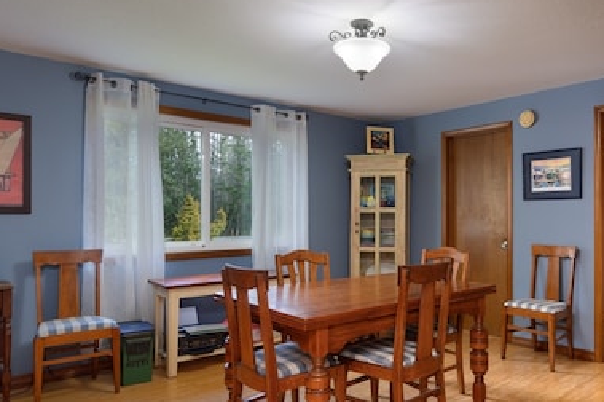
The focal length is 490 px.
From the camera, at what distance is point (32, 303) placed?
366 cm

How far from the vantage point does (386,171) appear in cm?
508

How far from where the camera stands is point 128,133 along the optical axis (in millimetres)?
3979

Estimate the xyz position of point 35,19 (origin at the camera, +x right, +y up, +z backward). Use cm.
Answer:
(-144, 100, -301)

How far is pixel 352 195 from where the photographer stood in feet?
16.9

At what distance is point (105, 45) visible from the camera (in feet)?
11.1

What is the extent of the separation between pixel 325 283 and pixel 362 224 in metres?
2.16

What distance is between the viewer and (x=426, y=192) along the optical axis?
16.8ft

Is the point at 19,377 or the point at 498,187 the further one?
the point at 498,187

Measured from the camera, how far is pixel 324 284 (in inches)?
120

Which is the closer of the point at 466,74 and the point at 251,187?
the point at 466,74

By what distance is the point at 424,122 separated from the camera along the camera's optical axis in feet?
17.0

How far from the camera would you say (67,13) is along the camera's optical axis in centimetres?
289

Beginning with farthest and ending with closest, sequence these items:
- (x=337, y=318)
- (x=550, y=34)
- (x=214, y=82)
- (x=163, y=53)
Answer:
(x=214, y=82)
(x=163, y=53)
(x=550, y=34)
(x=337, y=318)

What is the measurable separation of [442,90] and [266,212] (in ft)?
6.28

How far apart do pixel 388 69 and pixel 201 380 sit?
8.64 feet

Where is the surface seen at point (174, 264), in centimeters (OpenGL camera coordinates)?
(-103, -53, -427)

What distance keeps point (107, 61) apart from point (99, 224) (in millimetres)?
1157

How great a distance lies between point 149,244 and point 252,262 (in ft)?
3.15

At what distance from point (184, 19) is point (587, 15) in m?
2.20

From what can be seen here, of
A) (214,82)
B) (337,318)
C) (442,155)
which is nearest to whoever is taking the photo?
(337,318)

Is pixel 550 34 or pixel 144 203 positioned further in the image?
pixel 144 203

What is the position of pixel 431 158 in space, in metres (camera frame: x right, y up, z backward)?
(1.38, 0.45, -5.09)
